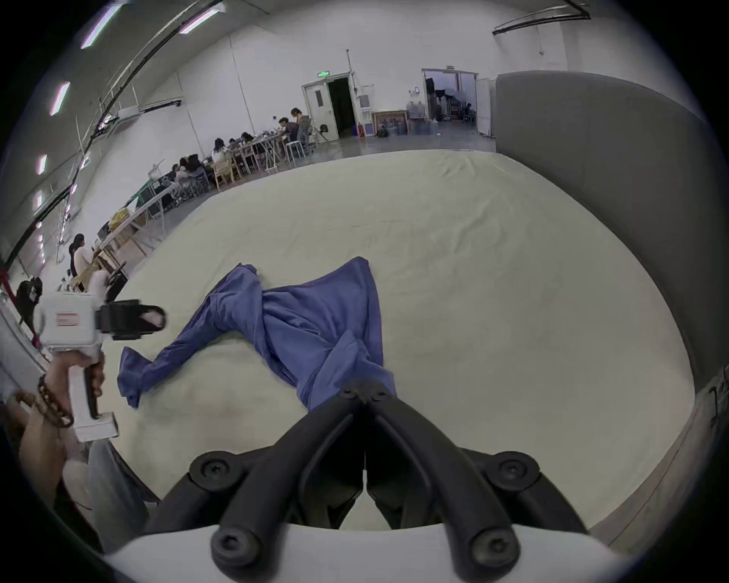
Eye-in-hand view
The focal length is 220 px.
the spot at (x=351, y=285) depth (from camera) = 34.4 cm
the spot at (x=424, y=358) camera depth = 25.2 cm
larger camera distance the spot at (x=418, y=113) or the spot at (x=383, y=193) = The spot at (x=418, y=113)
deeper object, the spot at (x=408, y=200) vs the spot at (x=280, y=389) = The spot at (x=408, y=200)
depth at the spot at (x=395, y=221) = 48.1 cm
